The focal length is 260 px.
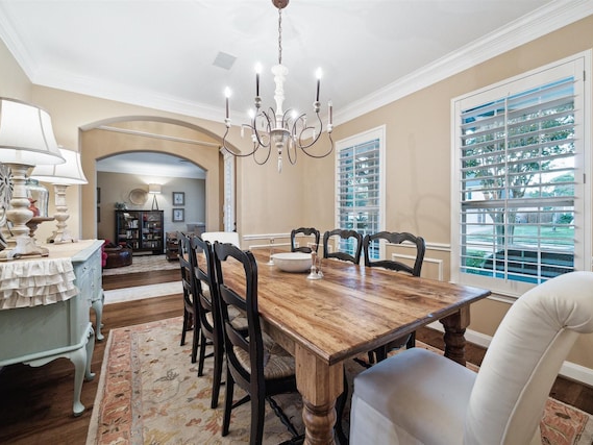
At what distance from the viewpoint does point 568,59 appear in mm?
1857

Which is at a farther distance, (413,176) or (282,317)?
(413,176)

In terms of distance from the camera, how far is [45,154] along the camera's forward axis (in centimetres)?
157

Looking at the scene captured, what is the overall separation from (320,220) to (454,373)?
3.20 meters

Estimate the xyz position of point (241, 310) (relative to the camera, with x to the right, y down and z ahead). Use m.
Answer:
(-0.24, 0.38, 1.13)

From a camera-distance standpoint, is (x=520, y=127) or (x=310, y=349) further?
(x=520, y=127)

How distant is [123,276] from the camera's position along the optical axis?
17.6ft

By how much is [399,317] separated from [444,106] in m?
2.43

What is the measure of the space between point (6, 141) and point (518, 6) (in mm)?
3366

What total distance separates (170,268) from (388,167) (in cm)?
548

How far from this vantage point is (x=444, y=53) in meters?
2.44

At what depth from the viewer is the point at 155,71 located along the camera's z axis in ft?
9.02

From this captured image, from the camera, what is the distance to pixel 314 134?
434cm

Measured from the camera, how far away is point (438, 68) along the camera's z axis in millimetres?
2586

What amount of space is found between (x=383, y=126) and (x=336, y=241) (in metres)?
1.71

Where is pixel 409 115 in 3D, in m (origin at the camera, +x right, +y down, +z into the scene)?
(1.27, -1.21, 2.91)

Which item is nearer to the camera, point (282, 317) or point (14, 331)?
point (282, 317)

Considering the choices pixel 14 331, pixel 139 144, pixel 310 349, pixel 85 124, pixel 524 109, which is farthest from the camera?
pixel 139 144

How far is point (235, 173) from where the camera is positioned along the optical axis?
4320 millimetres

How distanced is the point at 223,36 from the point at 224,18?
226mm

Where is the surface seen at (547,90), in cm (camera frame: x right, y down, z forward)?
(189, -99, 193)

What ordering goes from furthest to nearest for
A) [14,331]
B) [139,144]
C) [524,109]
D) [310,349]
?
[139,144] > [524,109] > [14,331] > [310,349]

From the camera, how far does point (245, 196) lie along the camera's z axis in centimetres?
406
